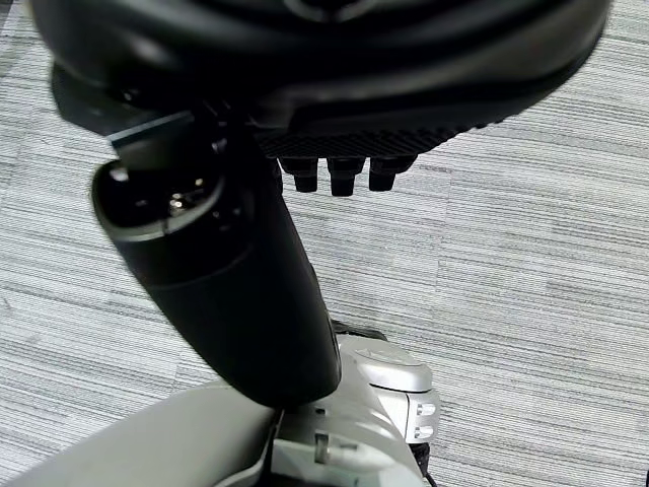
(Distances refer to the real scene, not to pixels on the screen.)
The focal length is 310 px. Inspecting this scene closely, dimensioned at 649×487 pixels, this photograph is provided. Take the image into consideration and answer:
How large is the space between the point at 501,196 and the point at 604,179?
0.692 feet

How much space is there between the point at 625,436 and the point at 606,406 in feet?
0.215

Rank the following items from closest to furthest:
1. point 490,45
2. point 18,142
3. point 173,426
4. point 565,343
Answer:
point 490,45 → point 173,426 → point 565,343 → point 18,142

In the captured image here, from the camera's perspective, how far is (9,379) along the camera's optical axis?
68.7cm

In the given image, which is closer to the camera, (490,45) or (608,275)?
(490,45)

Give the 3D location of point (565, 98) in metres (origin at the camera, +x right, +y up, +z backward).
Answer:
(0.519, 0.332, -0.656)

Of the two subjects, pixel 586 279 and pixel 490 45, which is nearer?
pixel 490 45

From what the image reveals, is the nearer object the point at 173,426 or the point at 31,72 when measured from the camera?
the point at 173,426

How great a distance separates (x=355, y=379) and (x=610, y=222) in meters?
0.747

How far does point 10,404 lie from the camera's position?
2.226ft

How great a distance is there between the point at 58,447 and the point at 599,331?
3.778 ft

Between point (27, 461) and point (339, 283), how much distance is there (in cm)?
79.0

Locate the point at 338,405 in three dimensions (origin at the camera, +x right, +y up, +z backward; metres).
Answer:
(0.005, -0.055, -0.110)

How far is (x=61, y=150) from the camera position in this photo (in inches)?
29.99

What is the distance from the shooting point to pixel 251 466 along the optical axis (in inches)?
3.13

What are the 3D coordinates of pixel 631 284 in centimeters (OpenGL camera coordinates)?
(60.6, -6.2, -59.9)

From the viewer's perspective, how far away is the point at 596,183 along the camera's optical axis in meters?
0.628

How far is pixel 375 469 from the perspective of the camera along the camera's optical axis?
0.302 feet

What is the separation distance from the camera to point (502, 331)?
1.999 ft

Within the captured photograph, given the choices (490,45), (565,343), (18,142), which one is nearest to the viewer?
(490,45)

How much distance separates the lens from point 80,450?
0.283 ft

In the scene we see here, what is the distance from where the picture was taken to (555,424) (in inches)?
23.05

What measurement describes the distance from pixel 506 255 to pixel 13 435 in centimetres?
114.0
